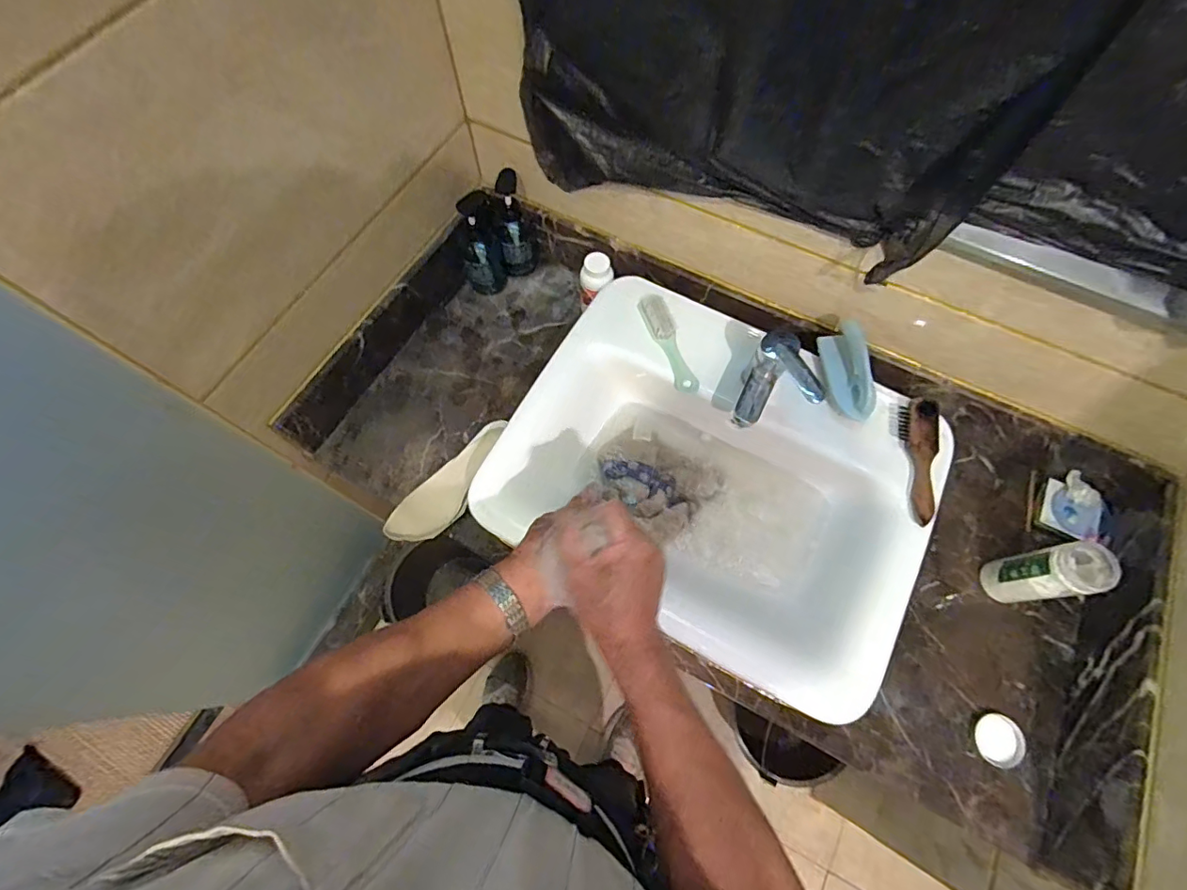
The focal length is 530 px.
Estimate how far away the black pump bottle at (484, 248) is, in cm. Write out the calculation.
Opposite edges: (469, 192), (490, 295)
Real span across the line of sight ≈ 17.2 cm
Span in the image = √((490 − 469)² + (295 − 192)²) = 105 px
Distance = focal length × real span / span in the image = 530 × 17.2 / 105 = 86.8 cm
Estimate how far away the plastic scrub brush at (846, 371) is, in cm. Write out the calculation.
Opposite edges: (841, 322), (860, 421)
Real span across the line of sight ≈ 13.5 cm
Span in the image = √((860 − 841)² + (421 − 322)²) = 101 px
Distance = focal length × real span / span in the image = 530 × 13.5 / 101 = 70.8 cm
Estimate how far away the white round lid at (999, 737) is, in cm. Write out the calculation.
Opposite edges: (999, 712), (999, 769)
Real span across the line of sight ≈ 7.0 cm
Span in the image = 769 − 712 = 57 px
Distance = focal length × real span / span in the image = 530 × 7.0 / 57 = 65.1 cm
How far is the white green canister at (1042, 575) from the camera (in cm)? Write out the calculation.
Opposite edges: (979, 580), (1121, 566)
Real span across the line of sight ≈ 18.3 cm
Span in the image = √((1121 − 979)² + (580 − 566)²) = 143 px
Distance = focal length × real span / span in the image = 530 × 18.3 / 143 = 67.8 cm
